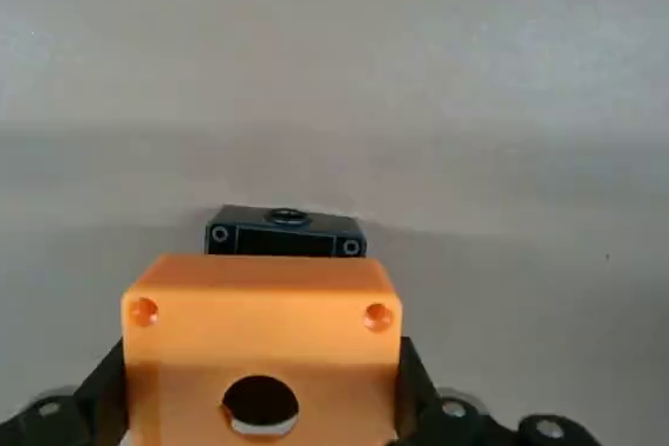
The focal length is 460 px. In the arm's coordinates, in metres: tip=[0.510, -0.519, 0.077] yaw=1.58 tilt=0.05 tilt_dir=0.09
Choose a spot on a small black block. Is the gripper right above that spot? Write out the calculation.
Small black block: at (285, 232)
Going straight down, the gripper lands at: (268, 348)
Gap right in the image ~ 0.004 m
Gap up in the image ~ 0.029 m
Image right, in the arm's axes = (cos(yaw), sin(yaw)) = (cos(1.58), sin(1.58)) = (-0.009, 1.000)
Image up, in the arm's axes = (-sin(yaw), cos(yaw)) = (-1.000, -0.009)
Move = gap right * image right + gap up * image up = 0.004 * (-0.009, 1.000) + 0.029 * (-1.000, -0.009) = (-0.029, 0.004) m
New position = tip + move = (0.510, -0.519) + (-0.029, 0.004) = (0.481, -0.515) m
Distance to move = sqrt((-0.029)**2 + 0.004**2) = 0.029 m
Lined up (within 0.02 m)? 0.029 >= 0.02, so no
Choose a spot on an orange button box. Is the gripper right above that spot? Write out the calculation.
Orange button box: at (261, 353)
Going straight down, the gripper lands at: (268, 348)
Gap right in the image ~ 0.000 m
Gap up in the image ~ 0.013 m
Image right, in the arm's axes = (cos(yaw), sin(yaw)) = (cos(1.58), sin(1.58)) = (-0.009, 1.000)
Image up, in the arm's axes = (-sin(yaw), cos(yaw)) = (-1.000, -0.009)
Move = gap right * image right + gap up * image up = 0.000 * (-0.009, 1.000) + 0.013 * (-1.000, -0.009) = (-0.013, 0.000) m
New position = tip + move = (0.510, -0.519) + (-0.013, 0.000) = (0.497, -0.519) m
Distance to move = sqrt((-0.013)**2 + 0.000**2) = 0.013 m
Lined up (within 0.02 m)? 0.013 < 0.02, so yes
